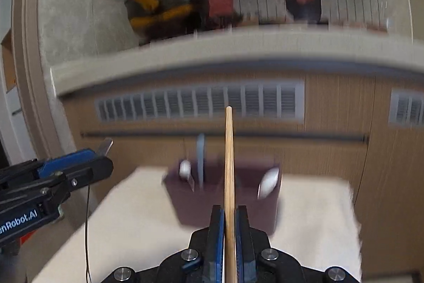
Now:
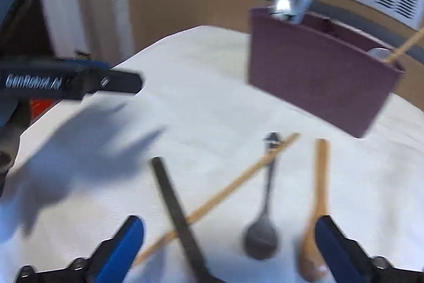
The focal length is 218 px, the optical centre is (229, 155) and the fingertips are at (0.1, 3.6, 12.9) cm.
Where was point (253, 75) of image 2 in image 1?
[182, 221]
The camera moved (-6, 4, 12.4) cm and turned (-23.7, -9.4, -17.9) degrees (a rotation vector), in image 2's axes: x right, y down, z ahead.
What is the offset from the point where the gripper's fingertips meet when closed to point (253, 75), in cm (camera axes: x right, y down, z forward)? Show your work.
Match in image 1: (182, 221)
Lens distortion: too large to triangulate
Depth by eye ≈ 26.8 cm
Right of the camera ≈ 3.2 cm
Down from the camera ≈ -10.2 cm
From the fingertips = (right, down, depth) − fingertips = (3.2, -10.2, 26.8) − (0.1, 3.6, 12.9) = (3.1, -13.8, 13.9) cm
Would the fingertips close on that exact spot? no
